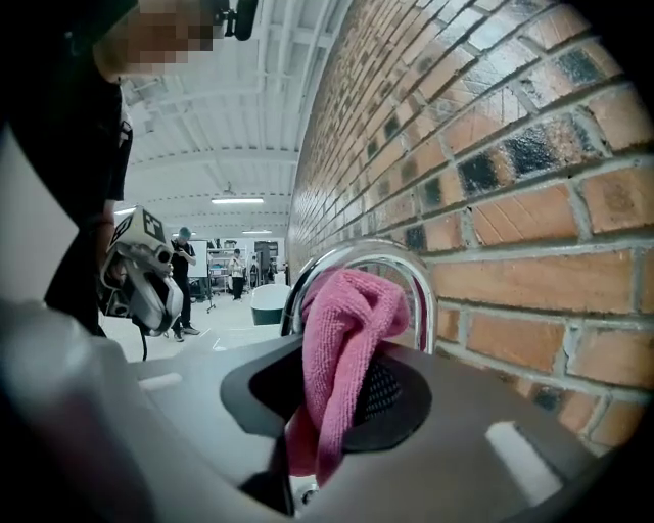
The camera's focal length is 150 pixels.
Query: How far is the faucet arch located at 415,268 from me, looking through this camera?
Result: 0.13 meters
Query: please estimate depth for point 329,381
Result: 0.07 meters
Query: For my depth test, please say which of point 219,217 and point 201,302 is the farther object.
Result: point 219,217
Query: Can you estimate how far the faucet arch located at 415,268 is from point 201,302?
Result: 4.79 meters
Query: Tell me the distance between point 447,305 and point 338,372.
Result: 0.19 meters
